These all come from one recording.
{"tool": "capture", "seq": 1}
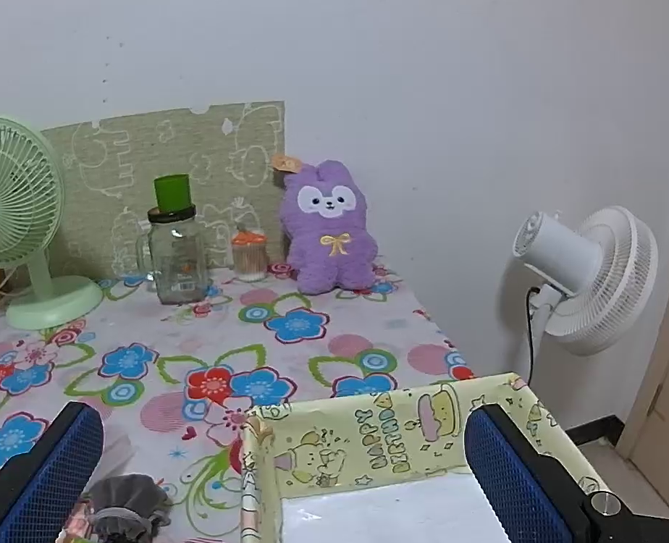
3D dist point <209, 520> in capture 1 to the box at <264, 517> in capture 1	11cm
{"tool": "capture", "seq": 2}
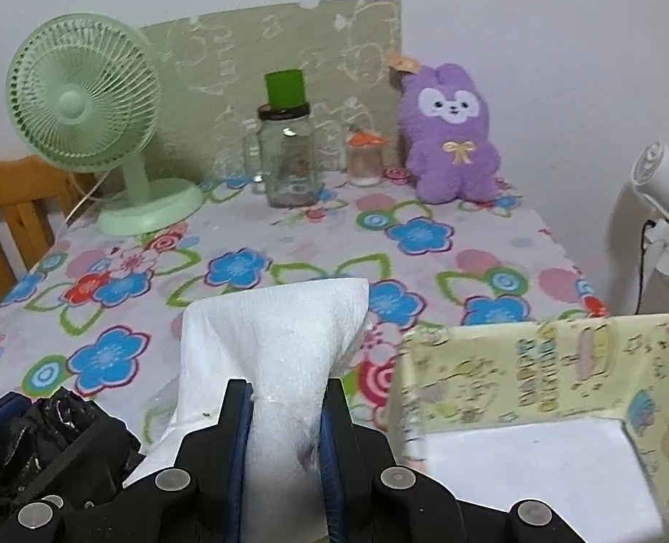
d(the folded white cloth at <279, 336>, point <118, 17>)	70cm
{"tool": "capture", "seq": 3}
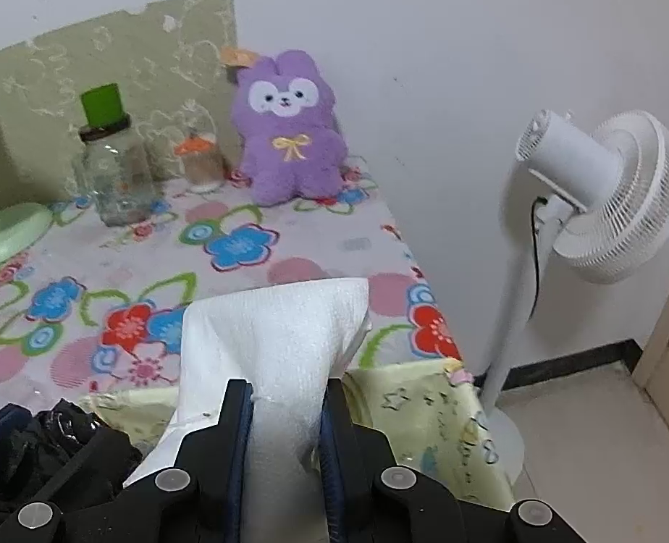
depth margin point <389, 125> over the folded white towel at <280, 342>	55cm
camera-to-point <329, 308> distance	13cm
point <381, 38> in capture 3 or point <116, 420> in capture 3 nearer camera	point <116, 420> in capture 3
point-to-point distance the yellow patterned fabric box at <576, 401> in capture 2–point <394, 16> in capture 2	58cm
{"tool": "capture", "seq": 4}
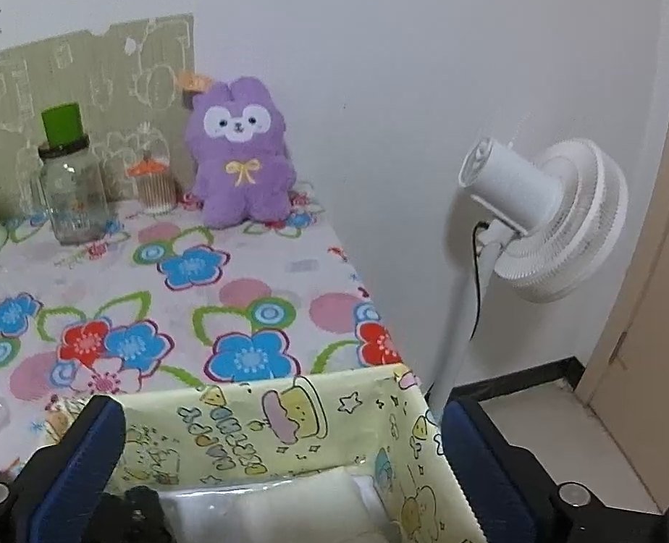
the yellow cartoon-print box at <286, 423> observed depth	23cm
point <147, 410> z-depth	20cm
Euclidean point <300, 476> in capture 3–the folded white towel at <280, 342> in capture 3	4cm
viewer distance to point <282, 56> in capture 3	57cm
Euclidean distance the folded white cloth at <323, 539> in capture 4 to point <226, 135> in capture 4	49cm
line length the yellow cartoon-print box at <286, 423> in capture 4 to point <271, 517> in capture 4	6cm
